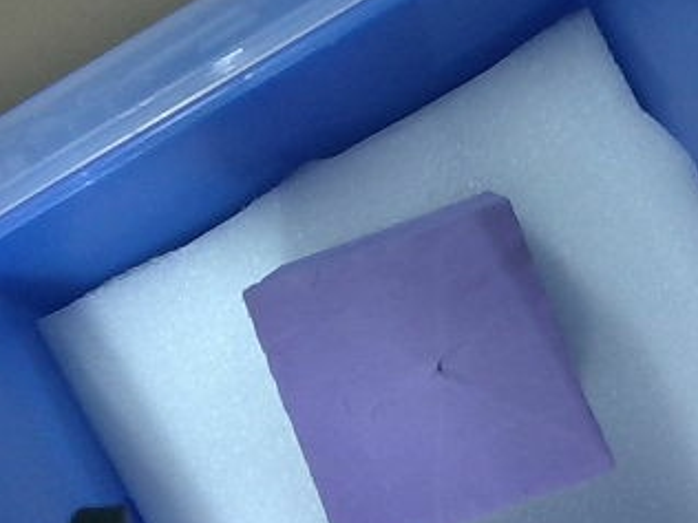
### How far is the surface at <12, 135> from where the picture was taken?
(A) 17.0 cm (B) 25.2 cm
B

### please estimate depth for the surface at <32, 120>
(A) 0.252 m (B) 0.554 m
A

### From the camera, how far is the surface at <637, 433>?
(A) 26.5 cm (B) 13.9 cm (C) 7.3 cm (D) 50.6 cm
A

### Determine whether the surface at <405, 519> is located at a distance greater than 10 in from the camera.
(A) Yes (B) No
B

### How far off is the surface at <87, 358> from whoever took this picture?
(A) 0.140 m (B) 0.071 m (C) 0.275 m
C

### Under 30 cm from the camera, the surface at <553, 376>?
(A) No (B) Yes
B

